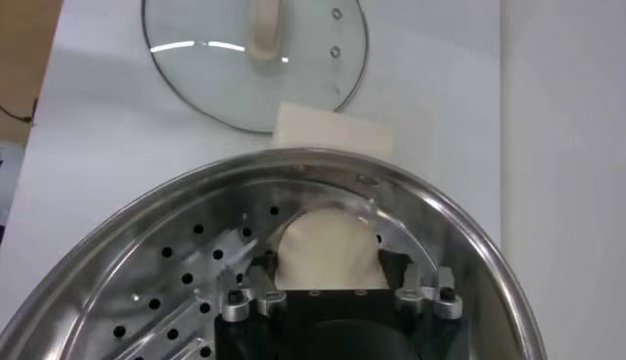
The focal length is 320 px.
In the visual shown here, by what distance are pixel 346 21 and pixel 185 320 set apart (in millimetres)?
414

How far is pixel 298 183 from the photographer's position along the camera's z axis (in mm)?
254

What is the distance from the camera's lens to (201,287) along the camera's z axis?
218 millimetres

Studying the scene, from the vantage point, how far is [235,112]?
0.388 metres

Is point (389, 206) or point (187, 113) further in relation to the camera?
point (187, 113)

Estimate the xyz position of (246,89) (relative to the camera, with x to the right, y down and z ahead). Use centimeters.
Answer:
(-8.4, -11.8, 39.5)

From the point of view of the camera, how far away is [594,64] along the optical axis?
1.740 ft

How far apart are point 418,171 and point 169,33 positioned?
0.359 meters

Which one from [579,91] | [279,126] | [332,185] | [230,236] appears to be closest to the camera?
[279,126]

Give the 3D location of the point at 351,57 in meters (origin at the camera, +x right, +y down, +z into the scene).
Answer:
(0.049, -0.175, 0.438)

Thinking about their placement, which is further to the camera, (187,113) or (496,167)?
(496,167)

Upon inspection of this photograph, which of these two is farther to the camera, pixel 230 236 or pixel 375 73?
pixel 375 73

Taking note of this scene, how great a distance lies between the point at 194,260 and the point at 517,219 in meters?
0.453

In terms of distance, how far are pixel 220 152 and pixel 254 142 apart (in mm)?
42

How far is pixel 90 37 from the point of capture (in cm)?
36.5

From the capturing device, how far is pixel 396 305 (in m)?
0.153

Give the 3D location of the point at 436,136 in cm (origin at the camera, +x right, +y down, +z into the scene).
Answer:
(17.2, -7.0, 45.6)

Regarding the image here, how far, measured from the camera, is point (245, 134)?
388 mm

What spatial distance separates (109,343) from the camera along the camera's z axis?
0.200 metres

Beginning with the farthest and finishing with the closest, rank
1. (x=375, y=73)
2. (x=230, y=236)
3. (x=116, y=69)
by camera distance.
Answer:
(x=375, y=73)
(x=116, y=69)
(x=230, y=236)

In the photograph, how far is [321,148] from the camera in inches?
7.78

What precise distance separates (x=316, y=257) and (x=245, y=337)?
102mm

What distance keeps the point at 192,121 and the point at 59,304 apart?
0.842ft
